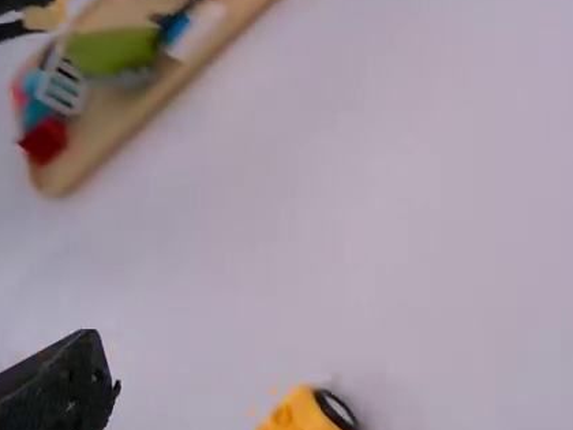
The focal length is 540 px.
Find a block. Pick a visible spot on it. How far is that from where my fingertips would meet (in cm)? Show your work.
Where the fingertips would meet: pixel (369, 356), depth ~ 9.5 cm
Block: pixel (44, 141), depth ~ 50.0 cm
Forward = object depth - fingertip depth = 50.0 - 9.5 = 40.5 cm
Right of the fingertips ~ -30.3 cm
Down from the fingertips ~ -5.3 cm
Distance = sqrt(forward**2 + right**2 + down**2) = sqrt(40.5**2 + (-30.3)**2 + (-5.3)**2) = 50.9 cm
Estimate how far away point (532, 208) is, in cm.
27.5
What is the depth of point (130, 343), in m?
0.351
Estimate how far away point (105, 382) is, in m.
0.095
